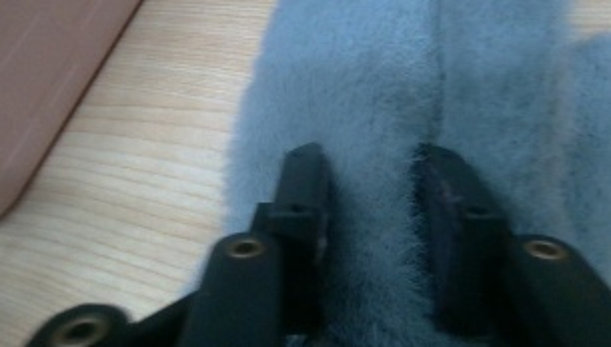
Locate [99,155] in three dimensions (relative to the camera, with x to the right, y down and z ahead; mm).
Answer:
(-91, -8, 196)

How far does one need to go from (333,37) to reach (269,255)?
8.8 centimetres

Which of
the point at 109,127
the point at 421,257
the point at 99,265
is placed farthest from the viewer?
the point at 109,127

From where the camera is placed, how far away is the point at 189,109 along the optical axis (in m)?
0.19

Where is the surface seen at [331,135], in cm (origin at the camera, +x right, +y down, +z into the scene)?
(0.7, -1.0, 11.5)

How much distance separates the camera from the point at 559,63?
110 millimetres

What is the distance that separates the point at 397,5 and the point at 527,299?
101 mm

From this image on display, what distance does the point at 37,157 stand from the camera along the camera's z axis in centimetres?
19.9

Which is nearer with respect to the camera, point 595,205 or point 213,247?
point 213,247

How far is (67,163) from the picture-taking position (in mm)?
199

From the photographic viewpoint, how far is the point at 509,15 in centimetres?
12.3

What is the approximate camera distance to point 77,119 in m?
0.21

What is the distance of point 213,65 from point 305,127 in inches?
3.73

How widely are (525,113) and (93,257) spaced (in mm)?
159

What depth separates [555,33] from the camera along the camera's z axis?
0.382 feet

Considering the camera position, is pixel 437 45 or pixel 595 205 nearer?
pixel 595 205

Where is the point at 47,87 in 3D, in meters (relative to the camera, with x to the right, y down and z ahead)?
(-0.114, -0.038, 0.196)

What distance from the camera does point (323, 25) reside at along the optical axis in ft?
0.47

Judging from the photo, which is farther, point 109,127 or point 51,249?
point 109,127

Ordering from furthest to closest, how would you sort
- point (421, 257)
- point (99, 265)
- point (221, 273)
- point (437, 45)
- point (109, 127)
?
point (109, 127)
point (99, 265)
point (437, 45)
point (421, 257)
point (221, 273)

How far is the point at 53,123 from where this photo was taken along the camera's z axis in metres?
0.20

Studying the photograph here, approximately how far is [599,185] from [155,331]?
0.326ft

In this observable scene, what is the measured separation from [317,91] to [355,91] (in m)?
0.01
